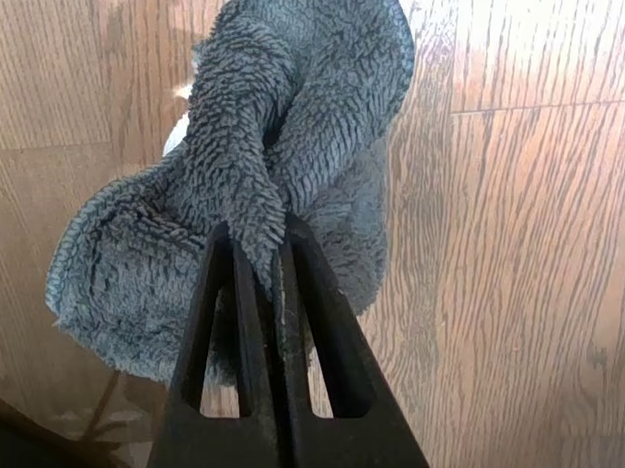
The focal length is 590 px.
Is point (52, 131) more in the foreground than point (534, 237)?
Yes.
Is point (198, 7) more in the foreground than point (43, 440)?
Yes.
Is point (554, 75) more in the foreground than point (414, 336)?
Yes.
